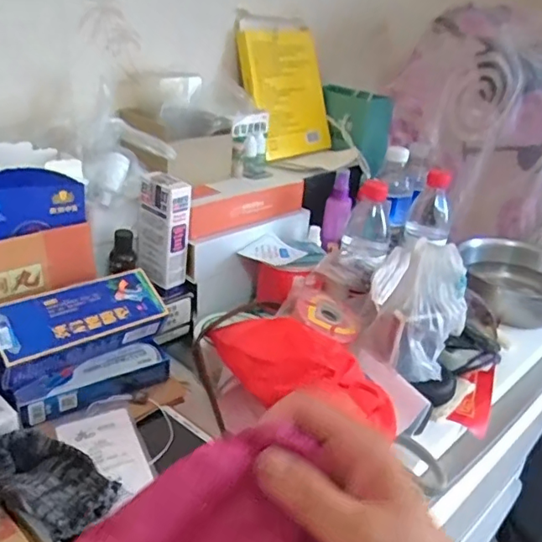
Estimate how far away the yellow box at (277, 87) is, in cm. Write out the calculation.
Endpoints: (272, 30), (296, 156)
Physical size ≈ 19.4 cm
Size in pixels = √((296 - 272)² + (156 - 30)²) = 128 px
Focal length ≈ 550 px
Distance from the camera = focal length × physical size / size in pixels = 550 × 19.4 / 128 = 83.4 cm
